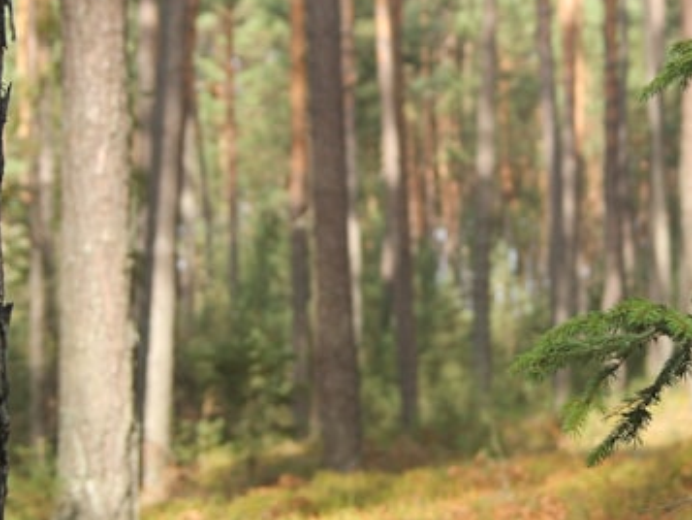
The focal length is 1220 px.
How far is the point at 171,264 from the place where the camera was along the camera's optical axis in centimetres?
1422

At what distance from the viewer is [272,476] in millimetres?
14881

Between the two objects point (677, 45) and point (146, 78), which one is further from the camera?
point (146, 78)

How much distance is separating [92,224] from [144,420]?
5.47 metres

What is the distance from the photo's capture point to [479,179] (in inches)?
844

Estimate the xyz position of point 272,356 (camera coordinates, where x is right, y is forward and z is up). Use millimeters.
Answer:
(-1023, 18748, -1392)

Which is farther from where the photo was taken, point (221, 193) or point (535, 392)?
point (221, 193)

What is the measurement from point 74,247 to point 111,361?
85 cm

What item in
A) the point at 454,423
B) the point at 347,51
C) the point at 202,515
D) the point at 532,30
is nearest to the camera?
the point at 202,515

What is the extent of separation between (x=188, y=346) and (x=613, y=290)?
697 centimetres

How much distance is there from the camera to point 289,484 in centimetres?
1315

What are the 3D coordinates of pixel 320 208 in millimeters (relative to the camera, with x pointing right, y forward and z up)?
(-237, 12948, 544)

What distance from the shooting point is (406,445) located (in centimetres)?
1748

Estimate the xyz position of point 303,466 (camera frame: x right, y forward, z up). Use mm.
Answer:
(-461, 15512, -2494)

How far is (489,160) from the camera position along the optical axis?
21294 mm

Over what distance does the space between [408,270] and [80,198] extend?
35.1ft

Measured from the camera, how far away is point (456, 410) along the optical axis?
65.0 feet

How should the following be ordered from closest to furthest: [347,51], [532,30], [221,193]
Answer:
[347,51]
[532,30]
[221,193]

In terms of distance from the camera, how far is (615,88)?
23785 millimetres

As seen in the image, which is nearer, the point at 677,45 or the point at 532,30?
the point at 677,45

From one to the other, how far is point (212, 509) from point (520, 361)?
954cm

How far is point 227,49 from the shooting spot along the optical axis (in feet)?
108

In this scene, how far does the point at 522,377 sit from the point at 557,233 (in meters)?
19.8
